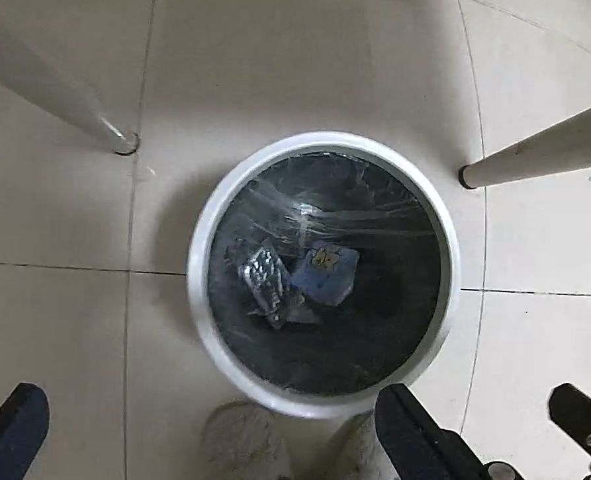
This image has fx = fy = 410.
### Could you estimate how much farther the spot at [165, 94] is from the camera than the spot at [270, 220]? I need it in metres. Format: JSON
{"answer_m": 0.086}

### The spot at [301, 396] is how far from the camera? I need it in metres. Format: JSON
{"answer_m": 0.351}

### Tell me the distance between the camera and the spot at [454, 475]. I need it in metres. Format: JSON
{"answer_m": 0.072}

### Depth reading at the spot at [208, 98]? I need it in metres. Format: JSON
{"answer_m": 0.587}

### Depth estimate for the spot at [269, 59], please. I need it in metres. Format: JSON
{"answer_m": 0.607}

### How much distance separates the camera from the spot at [558, 293]? I need it in metres. Format: JSON
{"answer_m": 0.684}

### Please compute the straight-line distance between the spot at [558, 293] and the spot at [165, 94]. I need it in metres. Format: JSON
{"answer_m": 0.797}

